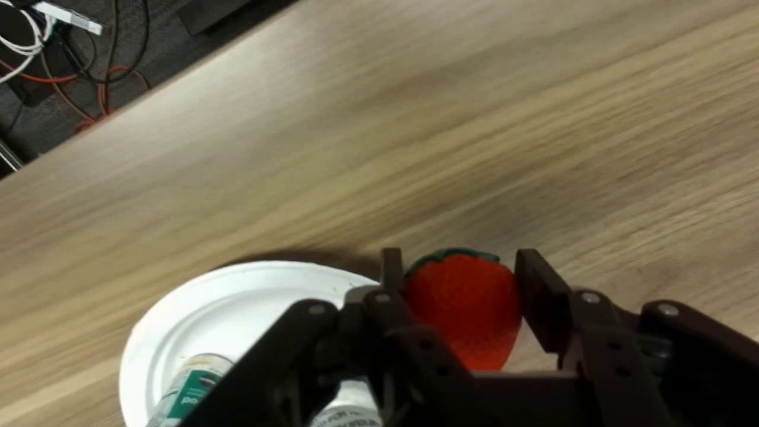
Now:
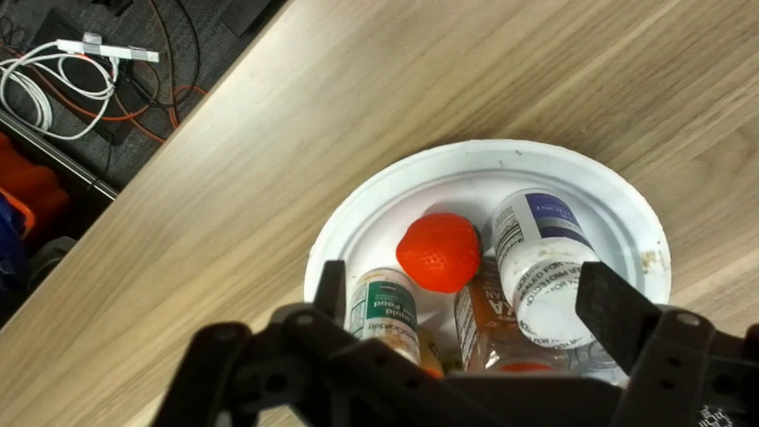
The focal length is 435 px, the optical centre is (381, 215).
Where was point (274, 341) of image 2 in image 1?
on the gripper
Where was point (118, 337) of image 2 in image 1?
out of view
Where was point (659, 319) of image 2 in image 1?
on the gripper
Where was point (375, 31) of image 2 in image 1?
[242, 136]
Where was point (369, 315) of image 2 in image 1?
[170, 413]
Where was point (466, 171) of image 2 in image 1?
[301, 288]
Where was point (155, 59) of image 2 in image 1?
[97, 31]
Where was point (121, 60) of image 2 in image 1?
[58, 21]
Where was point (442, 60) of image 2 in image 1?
[302, 179]
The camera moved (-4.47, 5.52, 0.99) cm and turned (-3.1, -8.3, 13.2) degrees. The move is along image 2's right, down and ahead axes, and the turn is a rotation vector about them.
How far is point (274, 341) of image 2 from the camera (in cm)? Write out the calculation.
In image 1: it moves with the camera, so can't triangulate
Estimated depth ≈ 11.2 cm
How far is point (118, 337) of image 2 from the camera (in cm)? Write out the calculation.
In image 1: out of view, so can't triangulate
Estimated depth ≈ 32.3 cm
